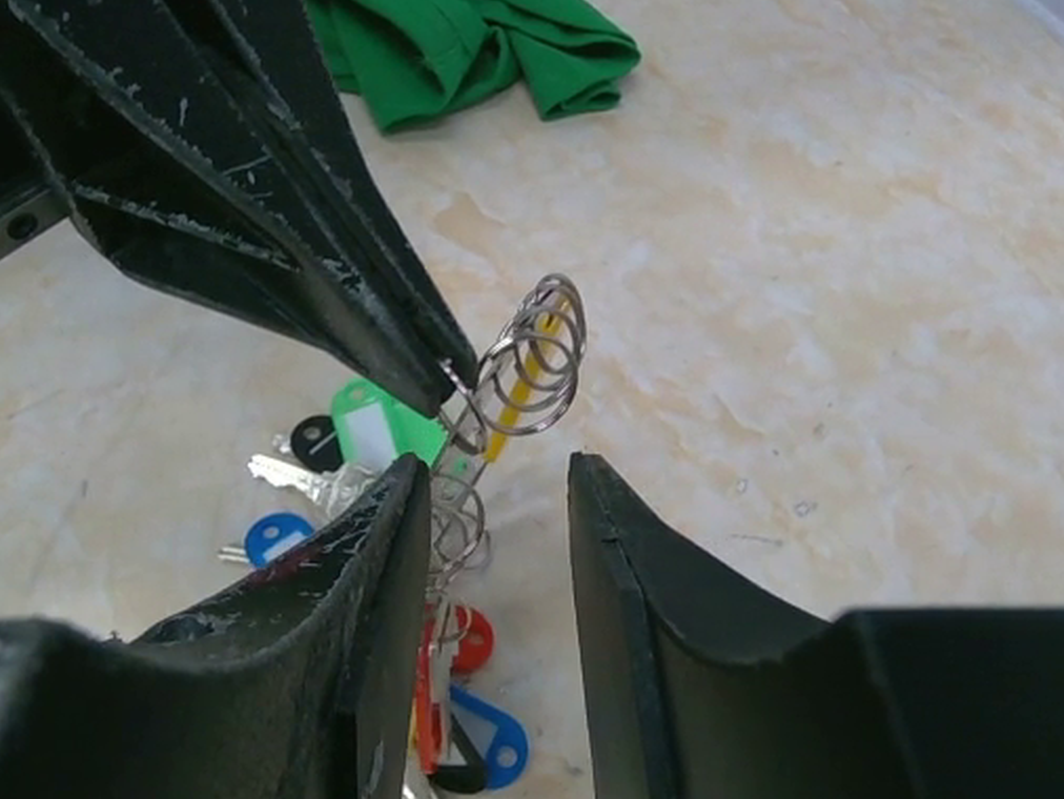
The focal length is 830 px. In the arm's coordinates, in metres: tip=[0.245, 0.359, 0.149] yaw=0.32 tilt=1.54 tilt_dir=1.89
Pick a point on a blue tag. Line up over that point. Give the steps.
Blue tag: pixel (495, 732)
Going straight down, the gripper lands at: (441, 694)
Error right in the picture: about 0.016 m
Error up in the picture: about -0.011 m
Picture right, in the arm's axes = (cos(yaw), sin(yaw)) = (cos(0.32), sin(0.32)) = (0.949, 0.315)
Picture up, in the arm's axes = (-sin(yaw), cos(yaw)) = (-0.315, 0.949)
Move = error right * picture right + error up * picture up = 0.016 * (0.949, 0.315) + (-0.011) * (-0.315, 0.949) = (0.019, -0.005) m
Goal = tip + move = (0.245, 0.359) + (0.019, -0.005) = (0.264, 0.354) m
Distance to move = sqrt(0.019^2 + (-0.005)^2) = 0.01965 m
Lined up already (within 0.02 m)? 0.01965 < 0.02, so yes
